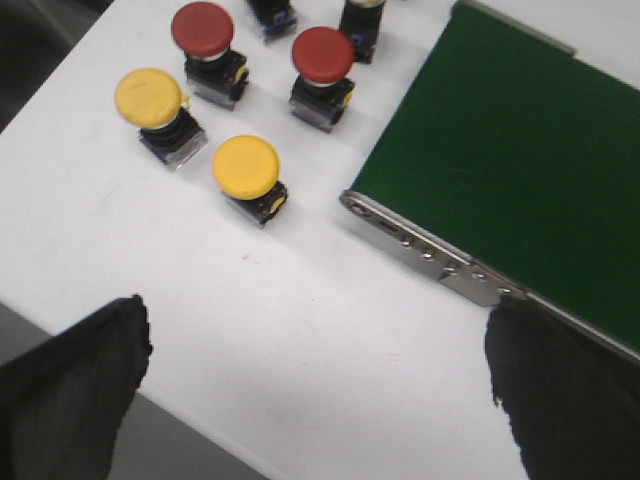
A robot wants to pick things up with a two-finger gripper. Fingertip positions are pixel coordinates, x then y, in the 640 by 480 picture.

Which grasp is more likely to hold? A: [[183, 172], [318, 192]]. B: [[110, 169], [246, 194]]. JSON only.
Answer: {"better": "A", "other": "finger_hits_object"}

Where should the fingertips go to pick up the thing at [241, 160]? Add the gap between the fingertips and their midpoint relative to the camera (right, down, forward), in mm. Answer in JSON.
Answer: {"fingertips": [[203, 196], [297, 169]], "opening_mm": 60, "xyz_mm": [-43, -22, 303]}

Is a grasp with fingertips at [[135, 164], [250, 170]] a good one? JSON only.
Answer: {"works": false, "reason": "slips"}

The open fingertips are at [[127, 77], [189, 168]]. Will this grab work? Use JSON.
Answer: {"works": true}

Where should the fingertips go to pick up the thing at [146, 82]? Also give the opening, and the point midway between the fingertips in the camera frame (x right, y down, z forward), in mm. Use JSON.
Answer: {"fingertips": [[118, 142], [204, 98]], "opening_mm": 60, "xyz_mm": [-101, -62, 313]}

